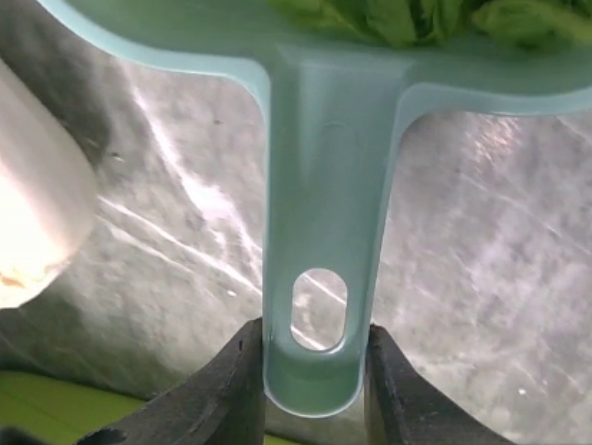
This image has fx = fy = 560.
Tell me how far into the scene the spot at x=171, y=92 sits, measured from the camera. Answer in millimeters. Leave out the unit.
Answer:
175
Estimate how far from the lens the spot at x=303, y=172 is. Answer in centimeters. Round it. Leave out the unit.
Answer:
12
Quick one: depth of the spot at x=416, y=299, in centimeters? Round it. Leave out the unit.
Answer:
20
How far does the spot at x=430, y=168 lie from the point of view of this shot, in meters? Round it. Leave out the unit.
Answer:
0.17
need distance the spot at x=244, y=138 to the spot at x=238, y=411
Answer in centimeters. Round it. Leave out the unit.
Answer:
10
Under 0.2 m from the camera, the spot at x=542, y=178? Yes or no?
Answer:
yes
